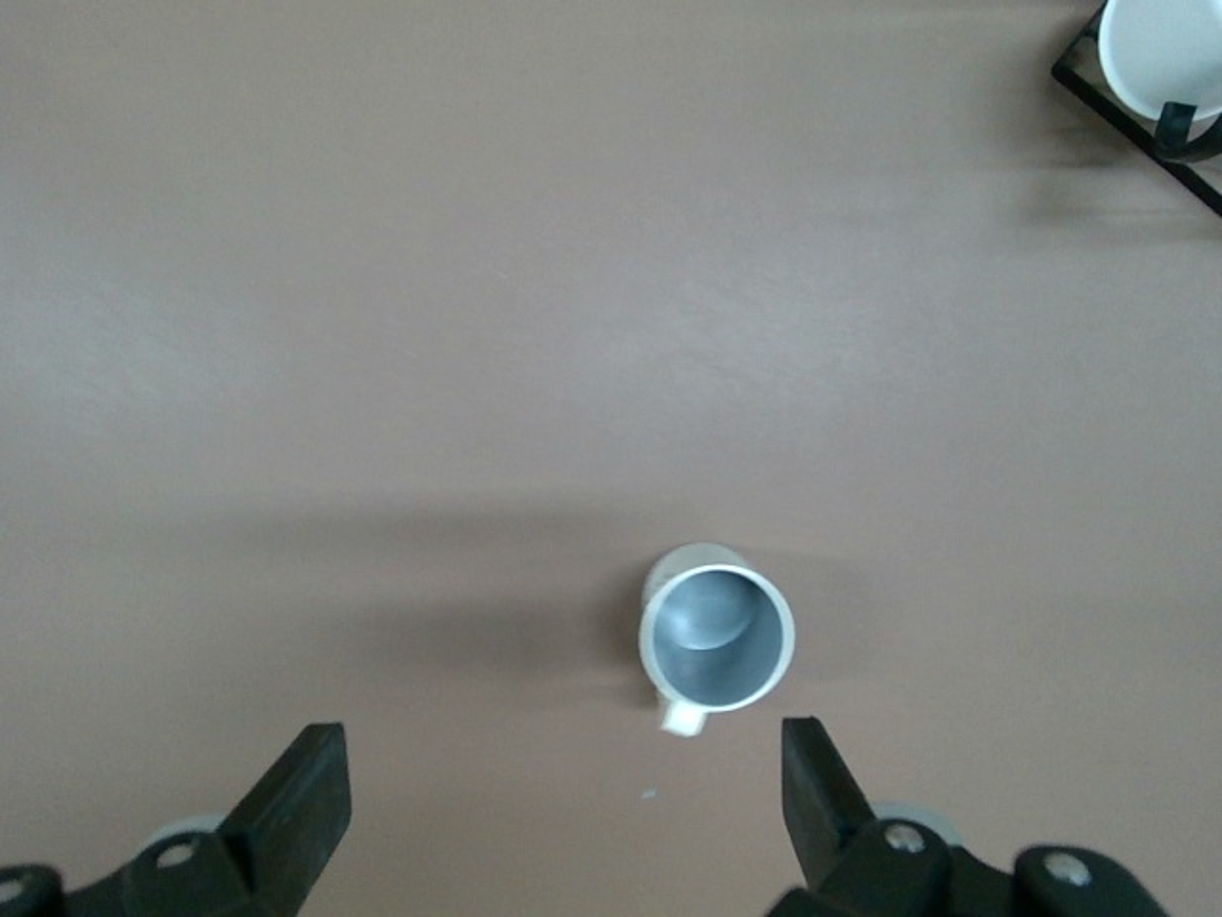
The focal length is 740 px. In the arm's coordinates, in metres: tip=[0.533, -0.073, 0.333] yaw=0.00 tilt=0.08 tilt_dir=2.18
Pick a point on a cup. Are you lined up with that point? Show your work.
Cup: pixel (716, 635)
Where the gripper would land: (617, 523)
Gap right in the picture ≈ 0.067 m
Gap up in the picture ≈ -0.076 m
Picture right, in the arm's axes = (cos(yaw), sin(yaw)) = (cos(0.00), sin(0.00)) = (1.000, 0.000)
Picture up, in the arm's axes = (-sin(yaw), cos(yaw)) = (0.000, 1.000)
Move = gap right * picture right + gap up * picture up = 0.067 * (1.000, 0.000) + (-0.076) * (0.000, 1.000) = (0.067, -0.076) m
New position = tip + move = (0.533, -0.073) + (0.067, -0.076) = (0.600, -0.149) m
Length of the move = sqrt(0.067^2 + (-0.076)^2) = 0.101 m
Lined up (within 0.02 m)? 0.101 >= 0.02, so no
